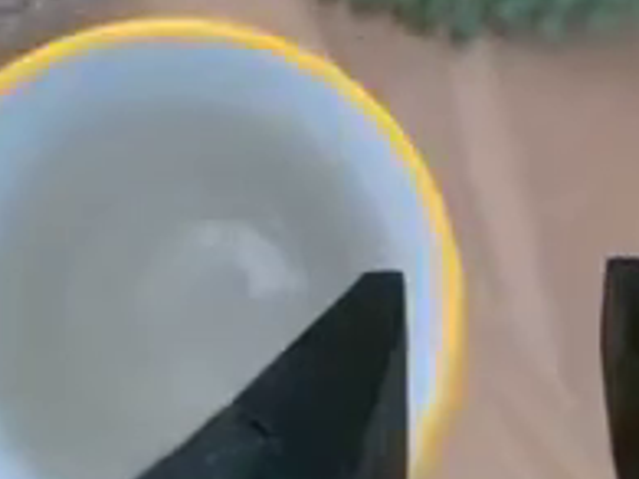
depth from camera for point 296,14
Measure in m. Number only. 0.289
Identify whichever of point 303,365 and point 548,205 lies farther from the camera. point 548,205
i need the depth for point 362,339
Measure in m. Number only. 0.087
what is distance of point 480,316 to the camera
Measure in m. Number only. 0.292
Please estimate how far point 303,365 lies from point 480,316. Measure in m. Number only. 0.215
Give the depth of point 535,254 relative to the camera. Measure in m. Number only. 0.308
